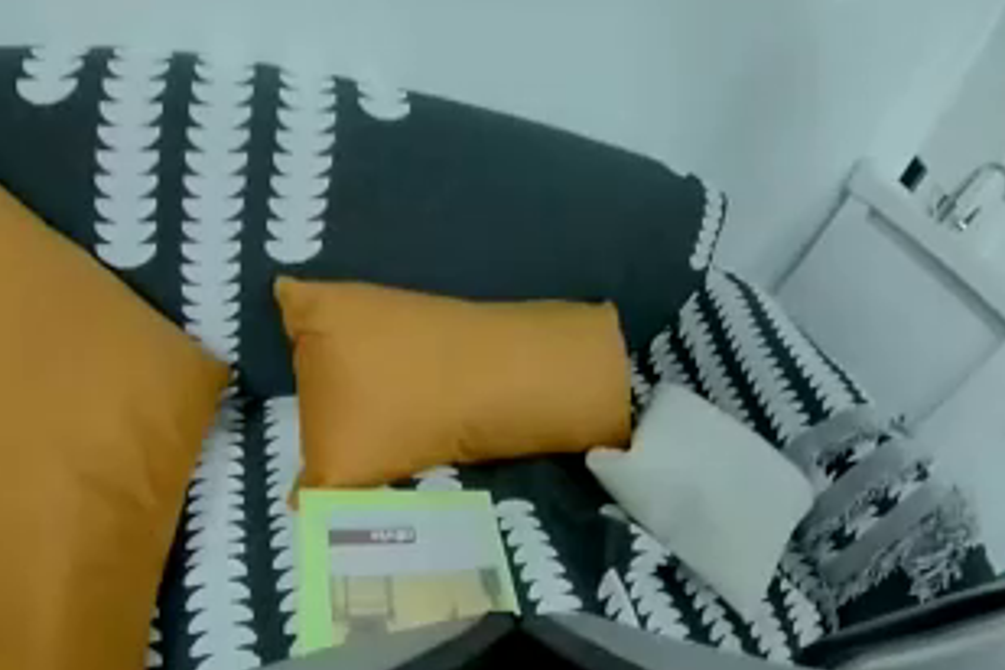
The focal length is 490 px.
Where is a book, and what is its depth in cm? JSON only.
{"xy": [401, 564], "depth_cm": 35.7}
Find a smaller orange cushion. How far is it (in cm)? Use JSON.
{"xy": [450, 375], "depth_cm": 40.6}
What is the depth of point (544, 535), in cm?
44.4
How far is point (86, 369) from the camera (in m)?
0.249
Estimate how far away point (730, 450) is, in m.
0.493
